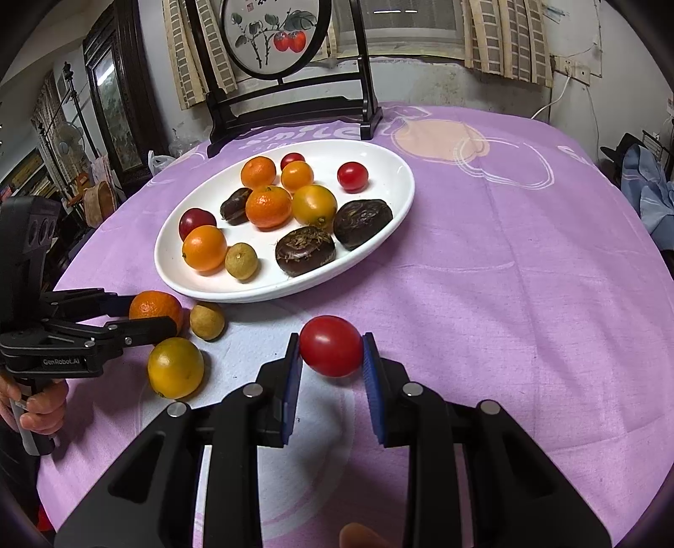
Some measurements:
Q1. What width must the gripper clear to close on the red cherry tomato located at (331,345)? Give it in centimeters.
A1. About 2.8 cm, judging by the image.

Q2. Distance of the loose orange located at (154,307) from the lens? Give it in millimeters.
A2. About 151 mm from the camera.

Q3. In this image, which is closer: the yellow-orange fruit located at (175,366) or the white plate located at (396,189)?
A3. The yellow-orange fruit sits closer.

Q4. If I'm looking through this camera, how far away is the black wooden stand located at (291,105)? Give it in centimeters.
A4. Depth: 43.4 cm.

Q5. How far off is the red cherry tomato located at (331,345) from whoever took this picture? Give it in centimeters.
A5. About 10.7 cm.

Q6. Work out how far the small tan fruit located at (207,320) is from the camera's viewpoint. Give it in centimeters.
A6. About 15.8 cm from the camera.

